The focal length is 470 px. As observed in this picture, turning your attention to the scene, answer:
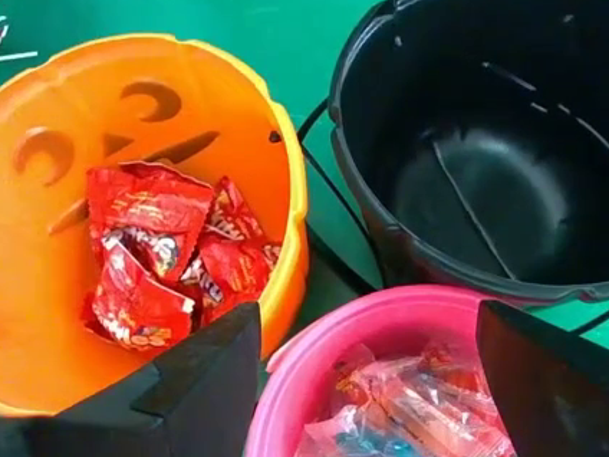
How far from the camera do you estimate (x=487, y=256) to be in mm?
303

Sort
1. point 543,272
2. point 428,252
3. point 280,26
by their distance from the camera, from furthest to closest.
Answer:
point 280,26
point 543,272
point 428,252

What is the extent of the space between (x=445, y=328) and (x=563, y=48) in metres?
0.176

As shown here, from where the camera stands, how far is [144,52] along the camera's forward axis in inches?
9.47

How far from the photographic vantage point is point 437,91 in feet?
0.972

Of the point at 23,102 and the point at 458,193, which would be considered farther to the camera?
the point at 458,193

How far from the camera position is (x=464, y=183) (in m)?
0.323

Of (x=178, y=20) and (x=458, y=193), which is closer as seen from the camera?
(x=458, y=193)

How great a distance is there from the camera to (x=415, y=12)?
9.28 inches

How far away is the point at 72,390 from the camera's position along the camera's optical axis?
21.6 cm

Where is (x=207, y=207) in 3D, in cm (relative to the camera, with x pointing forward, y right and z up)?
(29.0, -5.9, 1.3)

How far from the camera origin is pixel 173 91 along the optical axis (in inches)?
10.30

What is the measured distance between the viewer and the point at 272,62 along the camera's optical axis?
39.1 cm

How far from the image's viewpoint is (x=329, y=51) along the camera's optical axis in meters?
0.388

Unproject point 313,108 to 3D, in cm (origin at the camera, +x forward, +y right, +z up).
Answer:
(37.0, 0.8, 9.4)

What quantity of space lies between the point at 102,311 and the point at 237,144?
0.410 feet

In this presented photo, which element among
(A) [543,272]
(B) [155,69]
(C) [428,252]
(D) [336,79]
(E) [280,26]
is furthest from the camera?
(E) [280,26]

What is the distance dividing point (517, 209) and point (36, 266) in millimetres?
302

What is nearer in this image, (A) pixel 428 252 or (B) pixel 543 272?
(A) pixel 428 252

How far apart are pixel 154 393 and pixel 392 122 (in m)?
0.259

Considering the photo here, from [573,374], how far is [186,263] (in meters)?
0.240

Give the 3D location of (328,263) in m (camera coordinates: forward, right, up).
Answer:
(0.323, 0.017, -0.025)

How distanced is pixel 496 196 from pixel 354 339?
169mm
